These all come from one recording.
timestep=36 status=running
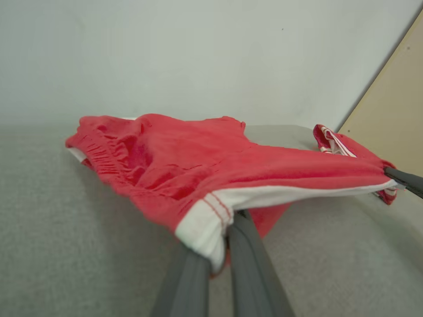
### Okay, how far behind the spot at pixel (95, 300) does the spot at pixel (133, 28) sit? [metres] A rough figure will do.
about 0.29m

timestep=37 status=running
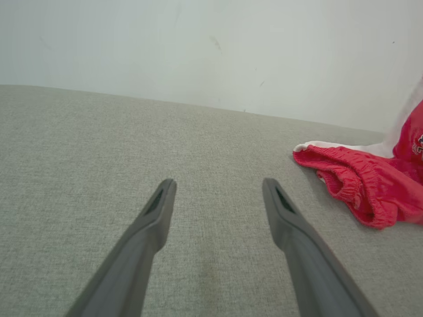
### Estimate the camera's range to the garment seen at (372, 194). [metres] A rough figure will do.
about 0.19m

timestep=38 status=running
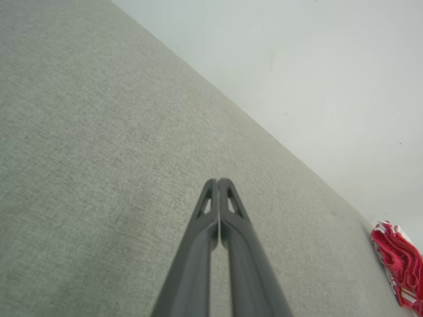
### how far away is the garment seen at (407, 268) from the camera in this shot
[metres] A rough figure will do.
about 0.38m

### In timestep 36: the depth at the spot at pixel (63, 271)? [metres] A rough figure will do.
about 0.13m

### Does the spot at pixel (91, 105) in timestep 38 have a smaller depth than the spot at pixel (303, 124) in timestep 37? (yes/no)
yes

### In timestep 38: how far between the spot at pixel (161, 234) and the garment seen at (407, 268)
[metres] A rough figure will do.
about 0.48m

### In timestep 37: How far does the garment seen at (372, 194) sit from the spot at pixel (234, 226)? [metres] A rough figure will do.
about 0.13m

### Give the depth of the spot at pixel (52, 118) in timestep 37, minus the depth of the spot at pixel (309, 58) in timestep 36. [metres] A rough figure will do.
-0.43m

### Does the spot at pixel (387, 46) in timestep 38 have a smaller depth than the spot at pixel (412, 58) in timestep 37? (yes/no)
yes

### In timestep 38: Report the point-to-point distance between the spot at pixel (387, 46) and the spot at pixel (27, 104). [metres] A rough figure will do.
about 0.74m

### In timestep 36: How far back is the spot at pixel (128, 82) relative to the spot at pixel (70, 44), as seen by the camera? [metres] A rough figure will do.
about 0.09m

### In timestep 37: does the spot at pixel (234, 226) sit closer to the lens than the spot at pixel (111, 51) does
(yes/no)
yes

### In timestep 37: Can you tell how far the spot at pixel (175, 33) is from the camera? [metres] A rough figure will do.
about 0.52m

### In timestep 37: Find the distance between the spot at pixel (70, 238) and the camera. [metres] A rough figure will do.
about 0.15m

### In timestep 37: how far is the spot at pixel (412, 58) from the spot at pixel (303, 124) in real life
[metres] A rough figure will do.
about 0.61m

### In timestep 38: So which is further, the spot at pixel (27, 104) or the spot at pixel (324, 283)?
the spot at pixel (324, 283)

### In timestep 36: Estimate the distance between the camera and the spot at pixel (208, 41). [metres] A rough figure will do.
about 0.50m

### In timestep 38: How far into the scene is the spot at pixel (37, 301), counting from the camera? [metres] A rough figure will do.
about 0.09m

